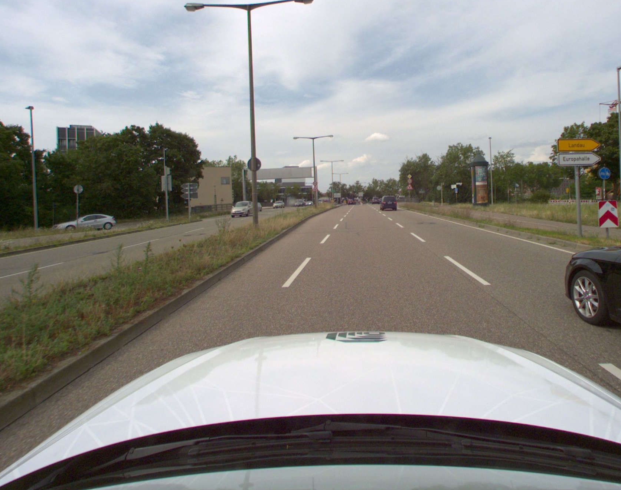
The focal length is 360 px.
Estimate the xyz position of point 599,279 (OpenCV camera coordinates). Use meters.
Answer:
(3.34, 0.40, 3.89)

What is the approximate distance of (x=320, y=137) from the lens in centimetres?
4891

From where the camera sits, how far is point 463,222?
19.7 m

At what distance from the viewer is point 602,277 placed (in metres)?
3.85

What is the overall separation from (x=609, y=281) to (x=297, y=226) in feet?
56.4

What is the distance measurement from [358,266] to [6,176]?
136ft

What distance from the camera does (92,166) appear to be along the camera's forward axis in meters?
40.0

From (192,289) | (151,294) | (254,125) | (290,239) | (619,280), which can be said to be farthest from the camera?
(254,125)

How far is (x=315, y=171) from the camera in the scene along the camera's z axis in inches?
2353

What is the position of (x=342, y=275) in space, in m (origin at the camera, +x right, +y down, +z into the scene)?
(0.66, 0.58, 7.20)

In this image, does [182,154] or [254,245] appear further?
[182,154]

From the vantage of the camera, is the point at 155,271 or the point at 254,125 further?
the point at 254,125

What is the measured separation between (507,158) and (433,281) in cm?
6113

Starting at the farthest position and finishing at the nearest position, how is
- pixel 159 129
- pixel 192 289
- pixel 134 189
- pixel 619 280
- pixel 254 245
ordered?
pixel 159 129 > pixel 134 189 > pixel 254 245 > pixel 192 289 > pixel 619 280

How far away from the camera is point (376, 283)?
6331mm

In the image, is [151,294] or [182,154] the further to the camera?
[182,154]

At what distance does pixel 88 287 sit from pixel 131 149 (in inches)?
1657

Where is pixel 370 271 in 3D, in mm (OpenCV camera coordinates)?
(1254, 519, 7403)

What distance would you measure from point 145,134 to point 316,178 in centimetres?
2552

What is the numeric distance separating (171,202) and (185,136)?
33.1 ft

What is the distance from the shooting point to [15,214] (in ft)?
126

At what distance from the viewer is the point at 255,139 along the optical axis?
15.6 metres

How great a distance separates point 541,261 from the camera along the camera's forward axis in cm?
770
